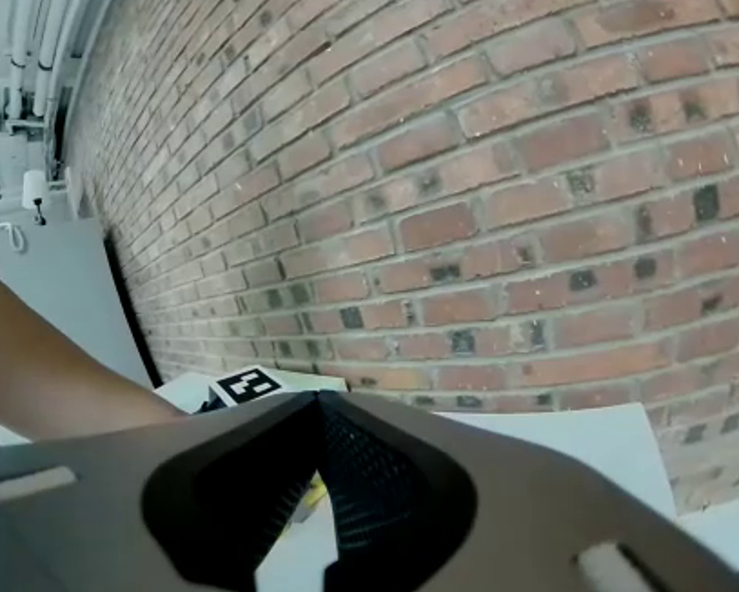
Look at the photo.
The real-world distance between the surface at (498,88) and the surface at (478,164) is approximately 99 mm.
The distance separating the surface at (394,33) and the surface at (358,169) is roughly 206 mm.
The distance from the camera to the surface at (358,169) is 383 mm.
